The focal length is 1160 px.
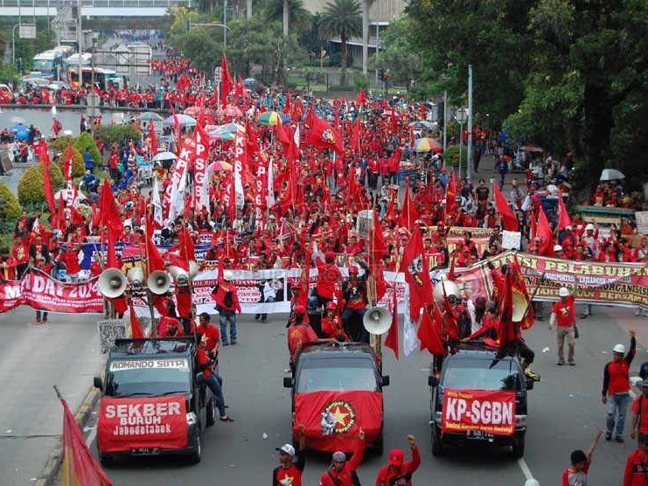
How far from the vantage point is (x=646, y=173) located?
32709 mm

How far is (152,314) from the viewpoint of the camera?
57.1 ft

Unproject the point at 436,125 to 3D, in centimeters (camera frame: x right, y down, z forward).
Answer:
(568, -592, 5842)

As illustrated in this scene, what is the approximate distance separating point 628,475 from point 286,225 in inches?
651

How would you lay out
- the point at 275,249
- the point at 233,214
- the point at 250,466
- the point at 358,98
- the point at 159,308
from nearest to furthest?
1. the point at 250,466
2. the point at 159,308
3. the point at 275,249
4. the point at 233,214
5. the point at 358,98

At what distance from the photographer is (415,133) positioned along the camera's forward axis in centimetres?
6006

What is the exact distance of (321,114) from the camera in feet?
212

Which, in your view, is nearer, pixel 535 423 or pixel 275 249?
pixel 535 423

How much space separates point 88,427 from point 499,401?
6.01 metres

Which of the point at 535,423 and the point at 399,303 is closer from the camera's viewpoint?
the point at 535,423

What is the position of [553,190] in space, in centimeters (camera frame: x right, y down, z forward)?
(654, -148, 3305)

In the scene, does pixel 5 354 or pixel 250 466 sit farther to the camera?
pixel 5 354

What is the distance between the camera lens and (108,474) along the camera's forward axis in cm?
1433

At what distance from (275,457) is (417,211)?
1557 centimetres

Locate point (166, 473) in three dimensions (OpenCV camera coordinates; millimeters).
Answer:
(-1956, 2864, 14383)

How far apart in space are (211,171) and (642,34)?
16.5 meters

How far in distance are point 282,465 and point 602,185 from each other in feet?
74.2

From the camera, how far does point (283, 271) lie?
75.0 ft

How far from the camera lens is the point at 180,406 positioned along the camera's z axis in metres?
14.4

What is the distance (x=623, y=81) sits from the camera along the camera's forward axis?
92.8ft

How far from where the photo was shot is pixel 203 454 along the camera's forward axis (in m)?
15.1

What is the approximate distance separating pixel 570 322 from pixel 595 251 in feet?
17.6

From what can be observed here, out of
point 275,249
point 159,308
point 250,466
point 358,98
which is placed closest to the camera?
point 250,466
